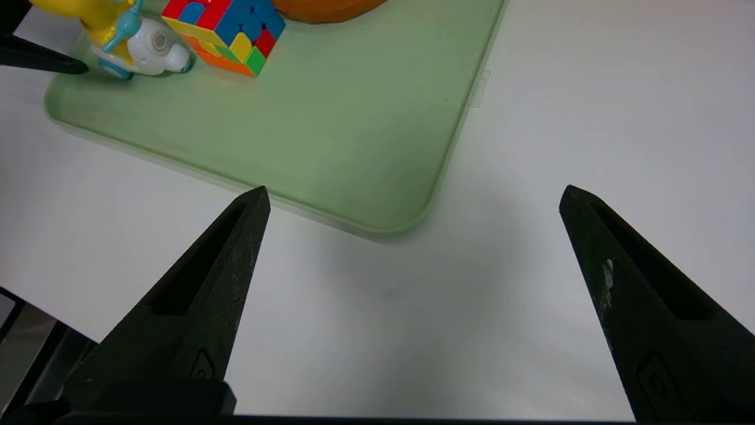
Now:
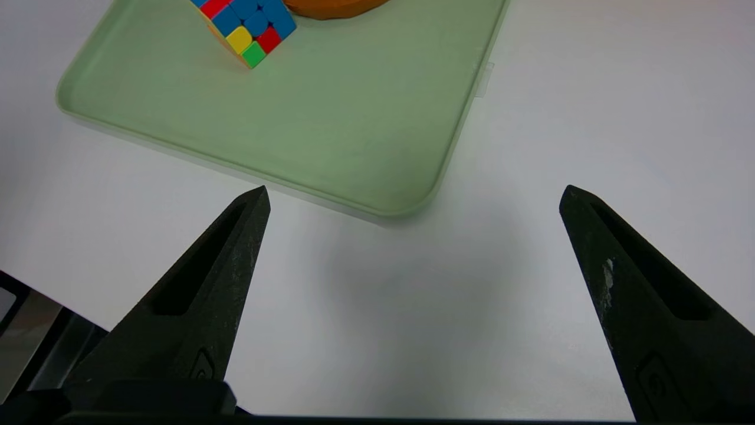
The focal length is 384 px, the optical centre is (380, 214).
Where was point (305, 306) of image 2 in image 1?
[301, 323]
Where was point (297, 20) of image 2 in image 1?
[289, 23]
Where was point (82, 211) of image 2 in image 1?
[76, 224]
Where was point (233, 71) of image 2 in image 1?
[224, 78]
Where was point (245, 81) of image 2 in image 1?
[237, 89]
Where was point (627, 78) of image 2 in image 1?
[629, 87]
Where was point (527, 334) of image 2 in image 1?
[523, 354]
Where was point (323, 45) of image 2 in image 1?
[316, 51]
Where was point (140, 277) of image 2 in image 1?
[135, 291]
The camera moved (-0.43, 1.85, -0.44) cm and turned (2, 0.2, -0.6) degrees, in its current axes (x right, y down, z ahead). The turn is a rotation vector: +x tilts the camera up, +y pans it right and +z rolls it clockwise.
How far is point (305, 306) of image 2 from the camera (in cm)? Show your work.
Same point in image 1: (301, 323)
Lens distortion: small
Corrected for the turn = (301, 323) rotated by (-2, -0.2, 0.6) degrees = (298, 337)
Disparity in y = 337 - 306 = 31 px
Pixels from centre = 337 - 214 = 123 px
Depth = (focal length * move down - pixels from centre * move ahead) / disparity = (384 * 1.85 - 123 * (-0.44)) / 31 = (710.4 - (-54.12)) / 31 = 764.52 / 31 = 24.7 cm
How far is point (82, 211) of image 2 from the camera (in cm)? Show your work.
Same point in image 1: (76, 224)
Lens distortion: small
Corrected for the turn = (76, 224) rotated by (-2, -0.2, 0.6) degrees = (73, 234)
Disparity in y = 234 - 211 = 23 px
Pixels from centre = 234 - 214 = 20 px
Depth = (focal length * move down - pixels from centre * move ahead) / disparity = (384 * 1.85 - 20 * (-0.44)) / 23 = (710.4 - (-8.8)) / 23 = 719.2 / 23 = 31.3 cm
